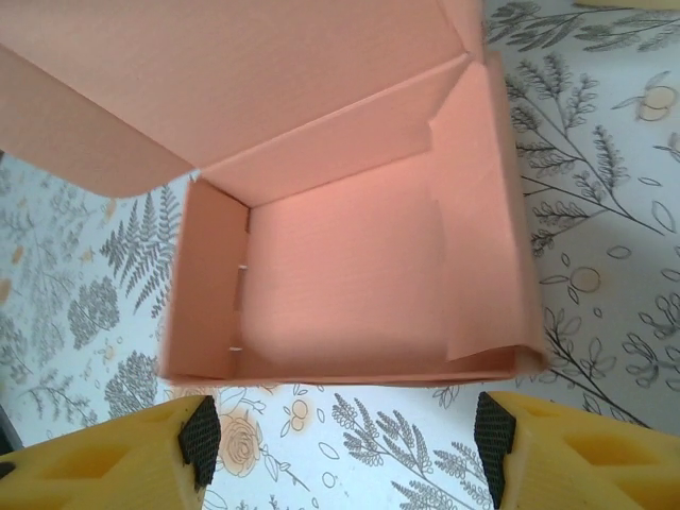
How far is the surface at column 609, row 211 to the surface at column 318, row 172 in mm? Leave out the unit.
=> 125
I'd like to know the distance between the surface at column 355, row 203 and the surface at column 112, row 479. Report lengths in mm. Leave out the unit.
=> 159
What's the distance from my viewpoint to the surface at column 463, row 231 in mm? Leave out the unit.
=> 136
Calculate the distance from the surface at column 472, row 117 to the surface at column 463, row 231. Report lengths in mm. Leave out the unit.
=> 39
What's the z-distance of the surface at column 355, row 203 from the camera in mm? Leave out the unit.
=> 201
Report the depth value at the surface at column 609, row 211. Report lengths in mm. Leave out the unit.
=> 144
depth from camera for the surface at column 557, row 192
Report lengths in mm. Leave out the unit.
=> 155
